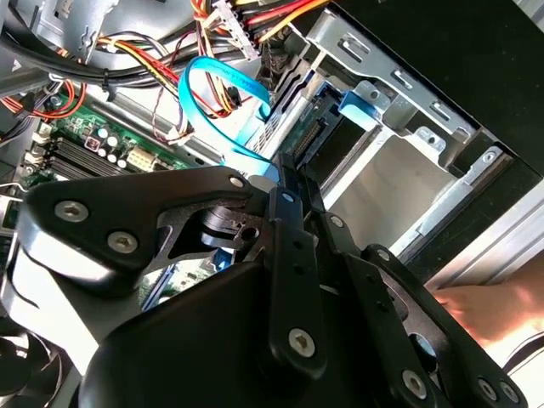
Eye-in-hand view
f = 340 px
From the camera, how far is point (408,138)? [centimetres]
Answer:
15.6 cm.
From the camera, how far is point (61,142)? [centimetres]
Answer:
28.4 cm.
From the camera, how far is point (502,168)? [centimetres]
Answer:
14.5 cm.
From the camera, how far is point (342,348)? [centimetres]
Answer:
7.7 cm.
